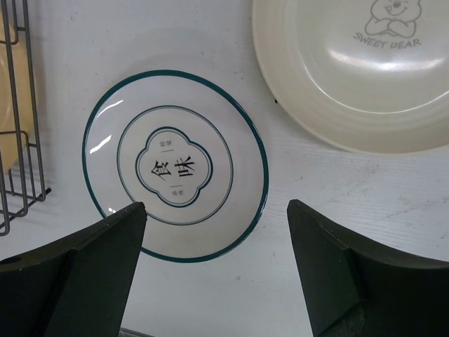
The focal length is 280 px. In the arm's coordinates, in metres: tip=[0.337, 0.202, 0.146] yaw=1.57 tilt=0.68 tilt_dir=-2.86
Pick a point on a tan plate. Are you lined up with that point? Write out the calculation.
Tan plate: pixel (24, 94)
Spot straight below the gripper: (247, 164)
Offset right in the image ≈ -0.222 m
Offset up in the image ≈ 0.068 m
Image right, in the arm's axes = (cos(yaw), sin(yaw)) = (cos(1.57), sin(1.57)) = (0.001, 1.000)
Image up, in the arm's axes = (-sin(yaw), cos(yaw)) = (-1.000, 0.001)
Move = offset right × image right + offset up × image up = -0.222 × (0.001, 1.000) + 0.068 × (-1.000, 0.001) = (-0.068, -0.222) m
New position = tip + move = (0.337, 0.202) + (-0.068, -0.222) = (0.269, -0.020) m
Distance to move = √((-0.068)² + (-0.222)²) = 0.232 m
Lined up (within 0.02 m)? 0.232 ≥ 0.02, so no
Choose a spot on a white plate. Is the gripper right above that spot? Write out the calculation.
White plate: pixel (172, 144)
Spot straight below the gripper: (247, 164)
Offset right in the image ≈ -0.072 m
Offset up in the image ≈ 0.019 m
Image right, in the arm's axes = (cos(yaw), sin(yaw)) = (cos(1.57), sin(1.57)) = (0.001, 1.000)
Image up, in the arm's axes = (-sin(yaw), cos(yaw)) = (-1.000, 0.001)
Move = offset right × image right + offset up × image up = -0.072 × (0.001, 1.000) + 0.019 × (-1.000, 0.001) = (-0.019, -0.072) m
New position = tip + move = (0.337, 0.202) + (-0.019, -0.072) = (0.318, 0.130) m
Distance to move = √((-0.019)² + (-0.072)²) = 0.074 m
Lined up (within 0.02 m)? 0.074 ≥ 0.02, so no
